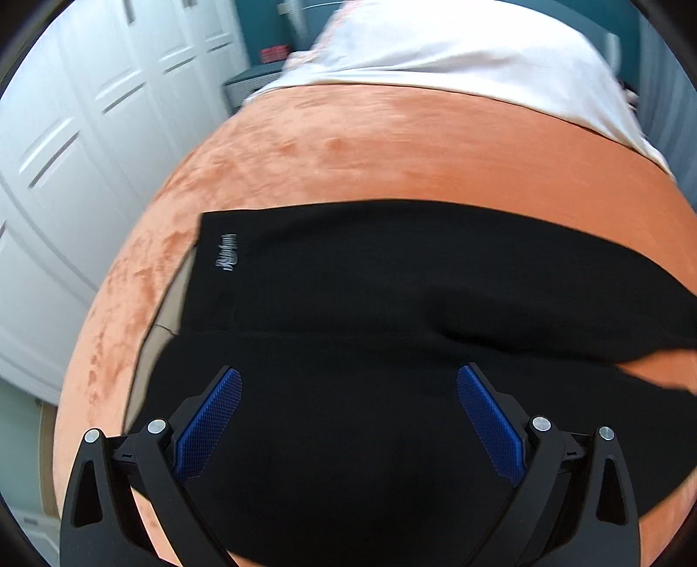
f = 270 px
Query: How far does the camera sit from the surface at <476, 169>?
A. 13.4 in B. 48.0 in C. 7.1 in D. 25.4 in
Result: A. 13.4 in
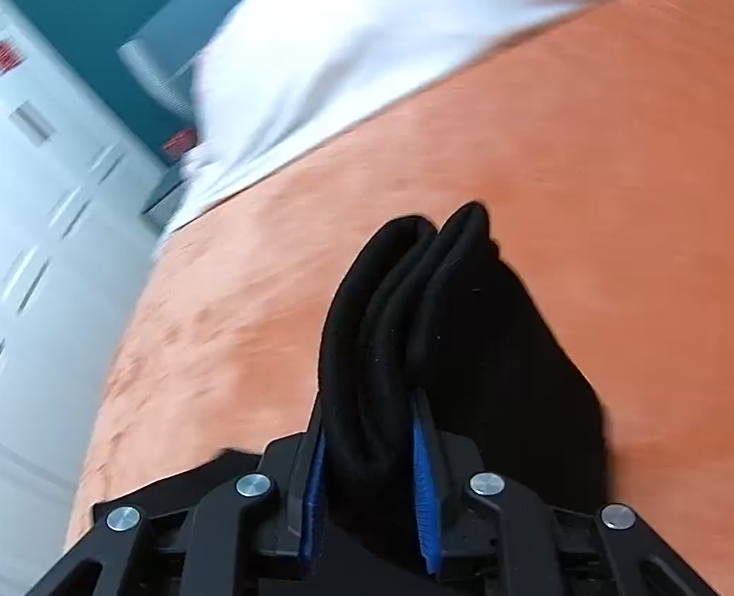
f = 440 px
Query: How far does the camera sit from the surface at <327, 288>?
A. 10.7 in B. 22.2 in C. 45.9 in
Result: B. 22.2 in
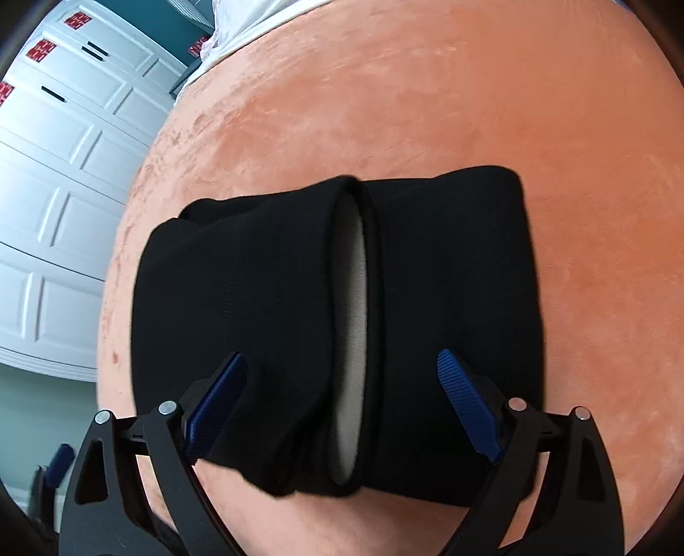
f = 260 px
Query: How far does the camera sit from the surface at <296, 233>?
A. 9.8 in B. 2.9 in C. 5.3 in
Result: C. 5.3 in
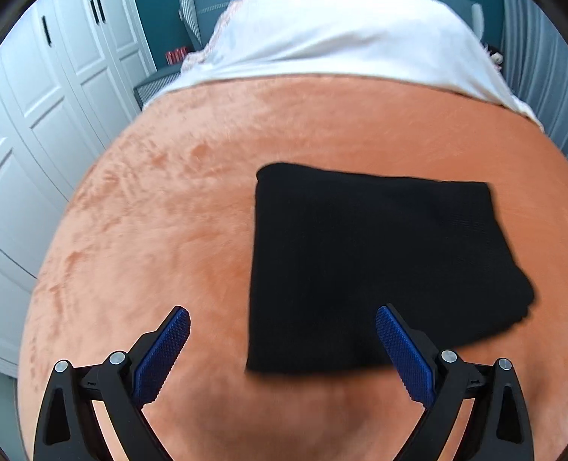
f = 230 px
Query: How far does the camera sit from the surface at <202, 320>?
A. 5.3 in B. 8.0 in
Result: B. 8.0 in
